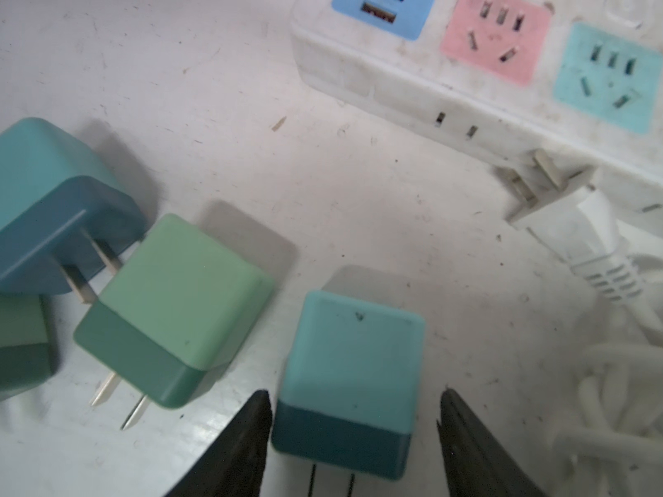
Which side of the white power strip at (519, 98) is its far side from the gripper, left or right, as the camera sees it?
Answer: right
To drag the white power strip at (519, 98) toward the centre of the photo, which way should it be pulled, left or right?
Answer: left
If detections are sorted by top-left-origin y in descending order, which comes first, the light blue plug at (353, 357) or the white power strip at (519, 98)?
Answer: the light blue plug
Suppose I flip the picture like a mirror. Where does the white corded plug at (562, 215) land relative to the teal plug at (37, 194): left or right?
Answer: left
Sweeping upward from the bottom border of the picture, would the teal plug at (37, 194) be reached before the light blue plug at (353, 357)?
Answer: no
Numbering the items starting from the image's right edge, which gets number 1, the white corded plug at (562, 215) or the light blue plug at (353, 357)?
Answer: the white corded plug
